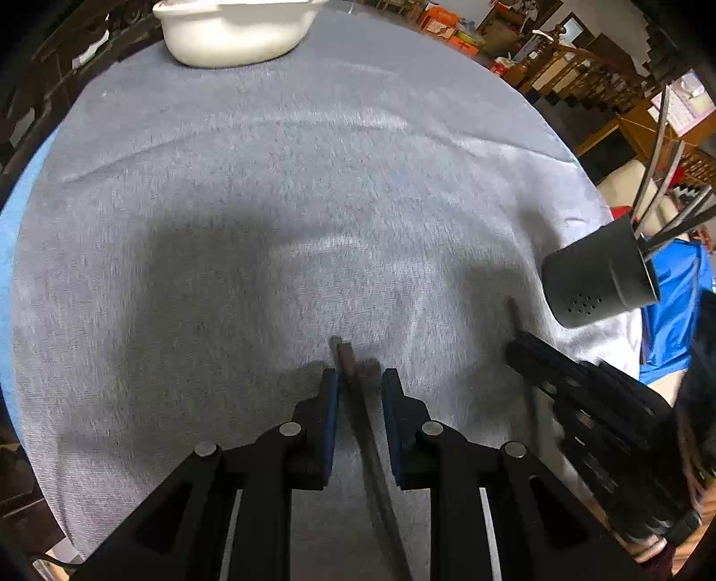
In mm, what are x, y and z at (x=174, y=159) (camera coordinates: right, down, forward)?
(-114, -85, 130)

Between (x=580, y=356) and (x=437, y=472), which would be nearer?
(x=437, y=472)

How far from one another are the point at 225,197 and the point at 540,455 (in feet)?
0.901

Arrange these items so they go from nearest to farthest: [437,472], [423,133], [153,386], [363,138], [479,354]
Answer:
[437,472] < [153,386] < [479,354] < [363,138] < [423,133]

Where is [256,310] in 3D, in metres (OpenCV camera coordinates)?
(-0.047, 0.009, 0.121)

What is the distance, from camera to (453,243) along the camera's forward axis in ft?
0.569

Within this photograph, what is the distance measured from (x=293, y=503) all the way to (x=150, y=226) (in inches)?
6.19

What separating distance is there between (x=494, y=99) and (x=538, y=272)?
0.334 metres

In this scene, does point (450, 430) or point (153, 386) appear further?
point (153, 386)

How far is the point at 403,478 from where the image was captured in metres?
0.061

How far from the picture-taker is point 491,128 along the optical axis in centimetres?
26.9

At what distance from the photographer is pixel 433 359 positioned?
141mm

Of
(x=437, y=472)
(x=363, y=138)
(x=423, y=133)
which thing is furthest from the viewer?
(x=423, y=133)

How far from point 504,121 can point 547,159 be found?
8.9cm

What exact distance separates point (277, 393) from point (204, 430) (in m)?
0.039

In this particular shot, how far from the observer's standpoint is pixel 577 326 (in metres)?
0.186

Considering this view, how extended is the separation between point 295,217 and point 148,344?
0.100 meters

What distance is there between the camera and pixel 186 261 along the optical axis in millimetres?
117

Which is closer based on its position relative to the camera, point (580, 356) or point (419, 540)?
point (419, 540)

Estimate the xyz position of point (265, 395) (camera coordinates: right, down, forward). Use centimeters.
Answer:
(-4.1, 4.6, 11.0)

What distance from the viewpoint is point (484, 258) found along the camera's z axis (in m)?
0.180

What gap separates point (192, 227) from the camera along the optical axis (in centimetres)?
12.3

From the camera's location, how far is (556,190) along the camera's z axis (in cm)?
28.1
